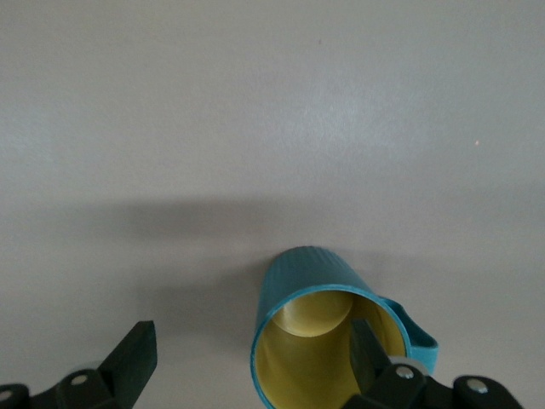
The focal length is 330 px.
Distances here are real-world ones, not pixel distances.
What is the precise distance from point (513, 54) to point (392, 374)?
0.249 metres

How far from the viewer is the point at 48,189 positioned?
247 millimetres

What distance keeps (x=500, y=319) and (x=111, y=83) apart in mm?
347

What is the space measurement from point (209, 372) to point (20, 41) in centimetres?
28.6

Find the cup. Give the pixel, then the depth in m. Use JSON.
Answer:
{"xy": [328, 340], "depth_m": 0.242}

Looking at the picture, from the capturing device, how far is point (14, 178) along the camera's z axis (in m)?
0.246

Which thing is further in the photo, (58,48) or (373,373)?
(58,48)

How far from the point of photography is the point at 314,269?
19.5cm

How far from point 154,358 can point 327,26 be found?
0.233 metres

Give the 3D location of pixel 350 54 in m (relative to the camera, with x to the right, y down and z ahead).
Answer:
(0.055, -0.108, 0.236)

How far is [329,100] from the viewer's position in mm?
239

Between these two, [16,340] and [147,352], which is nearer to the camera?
[147,352]

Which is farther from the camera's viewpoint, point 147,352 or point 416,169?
point 416,169

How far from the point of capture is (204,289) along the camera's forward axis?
255 mm

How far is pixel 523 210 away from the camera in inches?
9.77

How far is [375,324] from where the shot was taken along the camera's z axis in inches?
7.95

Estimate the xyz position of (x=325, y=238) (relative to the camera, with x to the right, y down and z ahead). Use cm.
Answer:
(3.9, 2.5, 25.1)

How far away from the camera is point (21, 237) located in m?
0.251
